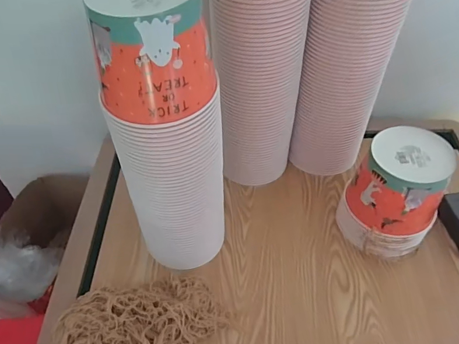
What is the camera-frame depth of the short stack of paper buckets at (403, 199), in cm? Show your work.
Edge pixels: (426, 129), (365, 251)
Real span across the view ≈ 25.0 cm
Apparent span = √((426 - 365)² + (251 - 129)²) = 136 px
Focal length ≈ 390 px
Distance from the camera = focal length × real span / apparent span = 390 × 25.0 / 136 = 71.7 cm
